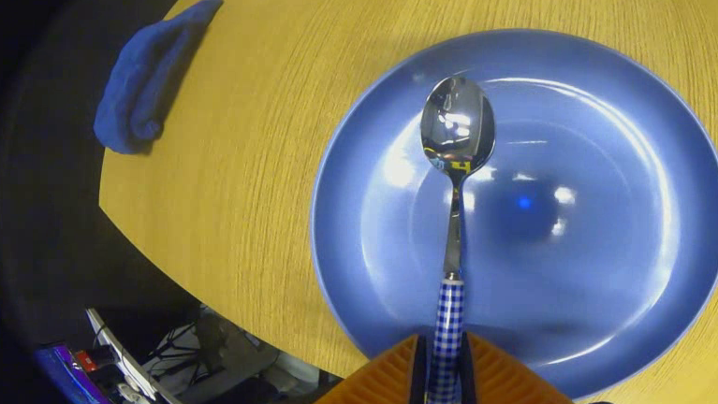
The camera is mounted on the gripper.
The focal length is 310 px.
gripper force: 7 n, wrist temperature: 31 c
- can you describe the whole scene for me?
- a pale wooden table has a big round blue plate on it, with a metal spoon held above the plate by orange gripper fingers. a crumpled blue cloth sits near the table's edge at the upper left. past the edge it's mostly dark, with some clutter at the lower left.
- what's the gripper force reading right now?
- 7 n
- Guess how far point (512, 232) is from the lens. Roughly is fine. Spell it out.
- one hundred twenty-nine millimetres
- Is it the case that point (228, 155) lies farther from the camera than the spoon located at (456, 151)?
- yes
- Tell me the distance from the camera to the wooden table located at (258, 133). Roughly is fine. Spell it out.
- two hundred twelve millimetres
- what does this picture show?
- a gripper is holding a spoon with a checked handle over a blue plate on a wooden table.
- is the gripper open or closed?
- it's closed around the spoon's handle.
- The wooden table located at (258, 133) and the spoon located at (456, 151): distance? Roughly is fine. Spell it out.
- one hundred forty-six millimetres
